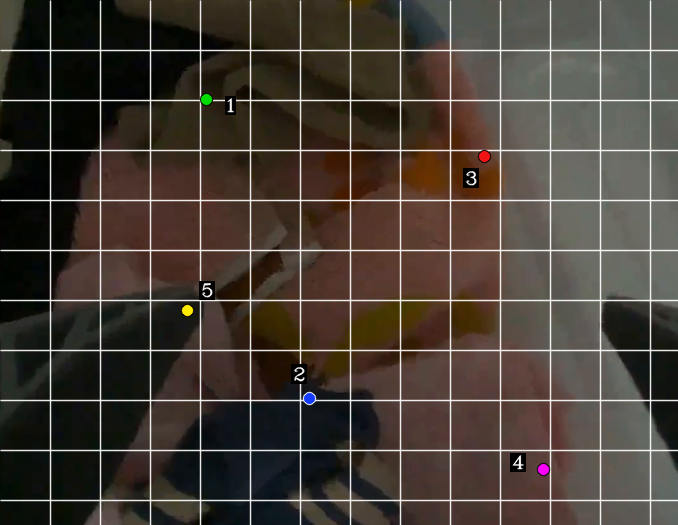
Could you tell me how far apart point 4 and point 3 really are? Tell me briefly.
The distance is about 128 mm.

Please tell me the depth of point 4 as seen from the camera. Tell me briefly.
221 mm or so.

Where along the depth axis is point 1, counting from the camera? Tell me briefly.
Maybe 248 mm.

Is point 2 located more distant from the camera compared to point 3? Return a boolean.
False

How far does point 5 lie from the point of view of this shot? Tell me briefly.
That's 110 mm.

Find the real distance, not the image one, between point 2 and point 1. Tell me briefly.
My estimate is 125 mm.

